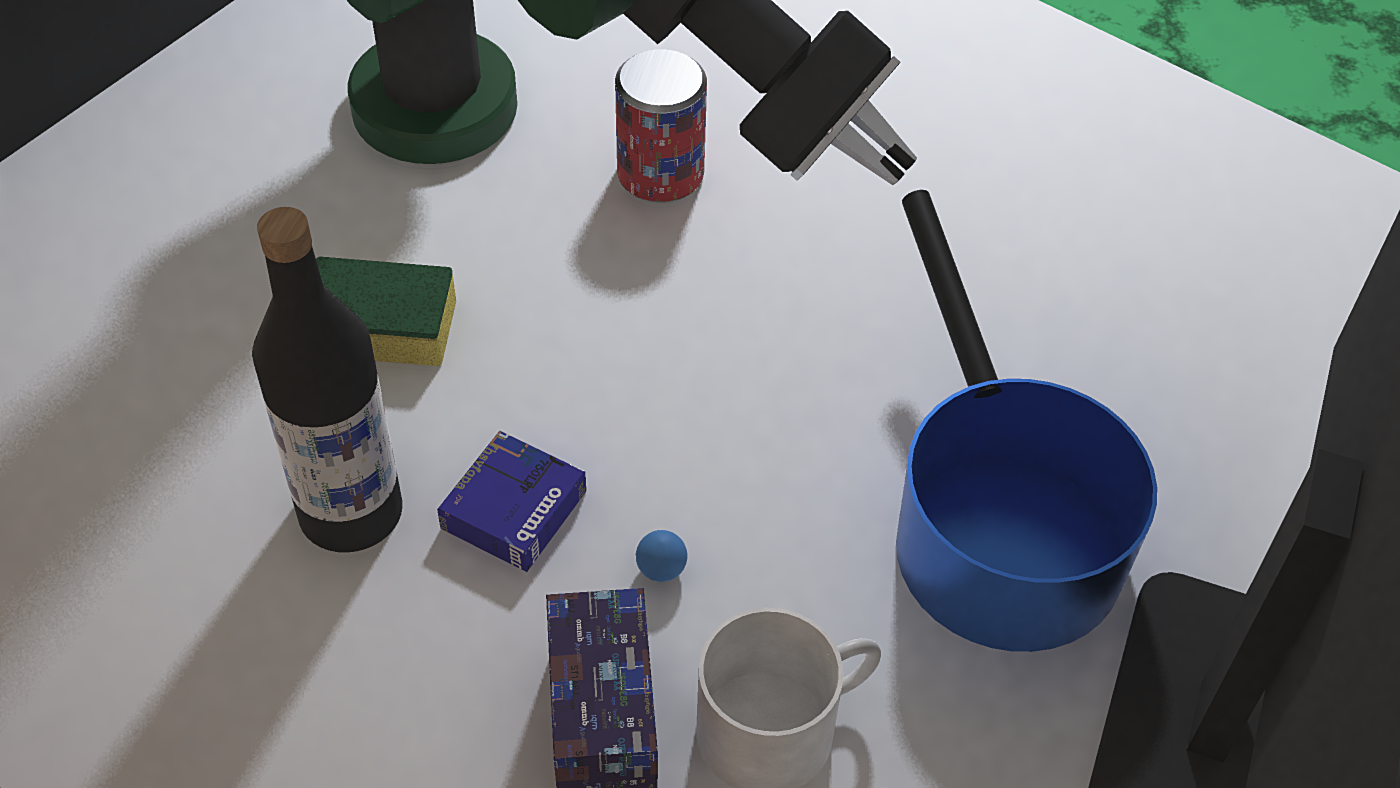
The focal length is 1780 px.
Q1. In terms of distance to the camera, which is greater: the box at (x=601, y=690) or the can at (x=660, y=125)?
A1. The can

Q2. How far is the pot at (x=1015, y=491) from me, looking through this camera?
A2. 1.32 metres

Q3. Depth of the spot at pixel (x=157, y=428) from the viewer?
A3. 1.34 metres

